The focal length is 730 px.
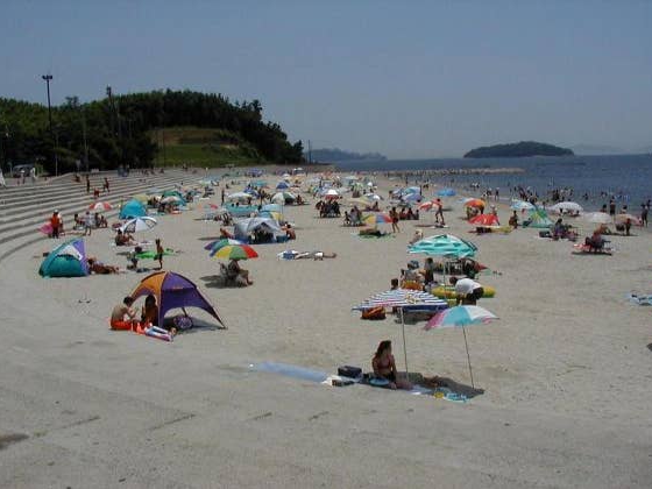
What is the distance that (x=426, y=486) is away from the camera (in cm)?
518

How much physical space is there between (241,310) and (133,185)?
44.0m

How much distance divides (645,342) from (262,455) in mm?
8620

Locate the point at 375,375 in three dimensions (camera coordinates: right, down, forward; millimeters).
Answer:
(627, 1662, 9325)

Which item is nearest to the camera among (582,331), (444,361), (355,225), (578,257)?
(444,361)

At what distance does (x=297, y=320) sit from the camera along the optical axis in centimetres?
1391

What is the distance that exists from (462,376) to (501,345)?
2.09 m

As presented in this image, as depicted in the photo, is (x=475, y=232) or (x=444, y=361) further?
(x=475, y=232)

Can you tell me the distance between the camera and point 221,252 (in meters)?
17.4

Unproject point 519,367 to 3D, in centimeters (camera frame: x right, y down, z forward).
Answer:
(279, 177, 1061)

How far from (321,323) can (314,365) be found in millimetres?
3132

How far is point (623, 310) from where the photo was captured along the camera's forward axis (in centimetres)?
1501

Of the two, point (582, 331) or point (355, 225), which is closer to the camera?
point (582, 331)

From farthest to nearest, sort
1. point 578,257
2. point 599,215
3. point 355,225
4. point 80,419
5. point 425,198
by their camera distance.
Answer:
point 425,198, point 355,225, point 599,215, point 578,257, point 80,419

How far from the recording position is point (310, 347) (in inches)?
459

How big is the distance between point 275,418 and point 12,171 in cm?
5182

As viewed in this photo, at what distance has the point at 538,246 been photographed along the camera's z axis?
26.0m

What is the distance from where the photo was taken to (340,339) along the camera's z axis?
12.3 m

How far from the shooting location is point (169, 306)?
12.7 metres

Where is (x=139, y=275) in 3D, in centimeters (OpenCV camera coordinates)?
(-496, 82, 1942)

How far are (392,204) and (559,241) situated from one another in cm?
2064

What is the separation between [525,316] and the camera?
14.4 meters

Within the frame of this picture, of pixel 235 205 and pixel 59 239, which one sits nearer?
pixel 59 239
